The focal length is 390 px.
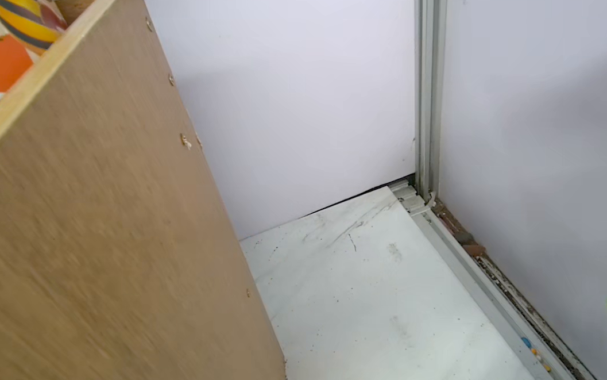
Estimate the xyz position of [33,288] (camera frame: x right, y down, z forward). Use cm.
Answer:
(-6.3, 2.2, 9.1)

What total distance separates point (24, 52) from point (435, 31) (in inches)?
19.22

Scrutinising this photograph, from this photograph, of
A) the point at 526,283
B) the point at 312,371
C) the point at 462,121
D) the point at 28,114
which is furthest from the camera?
the point at 462,121

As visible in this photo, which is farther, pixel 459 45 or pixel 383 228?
pixel 383 228

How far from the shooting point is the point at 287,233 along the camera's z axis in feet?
2.10

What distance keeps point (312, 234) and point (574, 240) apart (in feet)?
1.17

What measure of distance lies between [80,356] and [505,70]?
46.4 centimetres

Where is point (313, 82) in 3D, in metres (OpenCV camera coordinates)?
(0.016, -0.136, 0.551)

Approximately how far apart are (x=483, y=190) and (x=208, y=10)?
0.42 m

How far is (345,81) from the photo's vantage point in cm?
56.4

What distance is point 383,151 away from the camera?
2.133ft

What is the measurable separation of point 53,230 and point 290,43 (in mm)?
452

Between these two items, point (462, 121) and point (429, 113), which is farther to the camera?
point (429, 113)

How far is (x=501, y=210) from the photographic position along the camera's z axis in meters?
0.51

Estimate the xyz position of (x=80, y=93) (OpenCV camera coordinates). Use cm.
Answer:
(-7.4, -2.9, 13.6)

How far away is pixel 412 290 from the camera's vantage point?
0.51 m

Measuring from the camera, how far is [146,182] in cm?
17.4

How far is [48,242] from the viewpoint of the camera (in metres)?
0.10

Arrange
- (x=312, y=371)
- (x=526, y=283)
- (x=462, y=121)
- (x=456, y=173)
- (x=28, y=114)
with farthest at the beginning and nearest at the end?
(x=456, y=173) > (x=462, y=121) > (x=526, y=283) > (x=312, y=371) > (x=28, y=114)

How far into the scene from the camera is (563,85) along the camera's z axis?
36.1 centimetres

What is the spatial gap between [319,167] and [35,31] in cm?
47.1

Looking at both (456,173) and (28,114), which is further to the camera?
(456,173)

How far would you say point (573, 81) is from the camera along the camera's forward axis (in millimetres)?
349
